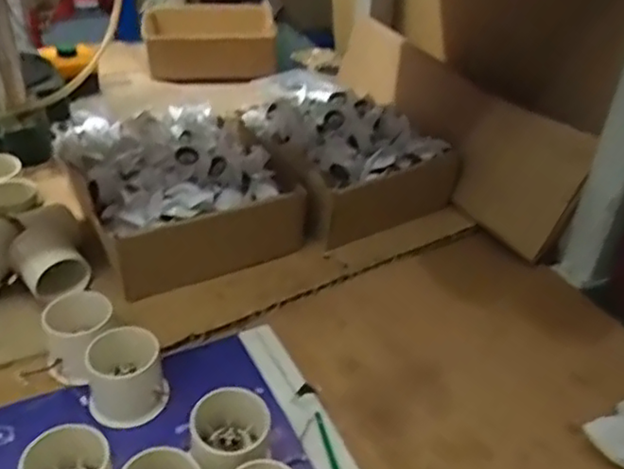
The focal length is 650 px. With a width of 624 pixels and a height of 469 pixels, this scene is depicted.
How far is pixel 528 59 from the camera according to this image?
0.78 meters

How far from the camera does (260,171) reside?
2.126 feet

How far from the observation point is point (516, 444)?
47.8 cm

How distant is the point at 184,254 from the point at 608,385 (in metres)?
0.41

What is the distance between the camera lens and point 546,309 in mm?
587

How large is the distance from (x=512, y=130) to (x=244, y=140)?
0.937 ft

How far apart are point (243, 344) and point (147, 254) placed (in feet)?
0.54

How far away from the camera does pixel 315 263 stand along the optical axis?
622 mm

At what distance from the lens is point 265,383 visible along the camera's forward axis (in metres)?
0.51

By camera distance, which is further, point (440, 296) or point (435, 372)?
point (440, 296)

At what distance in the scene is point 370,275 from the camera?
0.62m

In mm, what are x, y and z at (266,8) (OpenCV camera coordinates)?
(-75, -370, 1054)

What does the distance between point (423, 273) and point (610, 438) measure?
0.22m

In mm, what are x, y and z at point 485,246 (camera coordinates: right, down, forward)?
(177, 12, 659)

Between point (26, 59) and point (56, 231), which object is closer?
point (56, 231)

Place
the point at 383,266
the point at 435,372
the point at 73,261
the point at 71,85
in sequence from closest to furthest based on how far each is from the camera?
the point at 435,372, the point at 73,261, the point at 383,266, the point at 71,85

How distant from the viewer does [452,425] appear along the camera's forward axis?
0.48 m

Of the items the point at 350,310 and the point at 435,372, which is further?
the point at 350,310

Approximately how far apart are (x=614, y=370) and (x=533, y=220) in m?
0.22

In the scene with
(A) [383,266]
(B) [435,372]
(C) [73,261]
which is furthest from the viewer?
(A) [383,266]

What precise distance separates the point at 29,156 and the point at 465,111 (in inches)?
19.46

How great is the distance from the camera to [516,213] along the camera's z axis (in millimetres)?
741

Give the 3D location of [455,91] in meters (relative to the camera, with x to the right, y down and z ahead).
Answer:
(0.161, -0.161, 0.725)
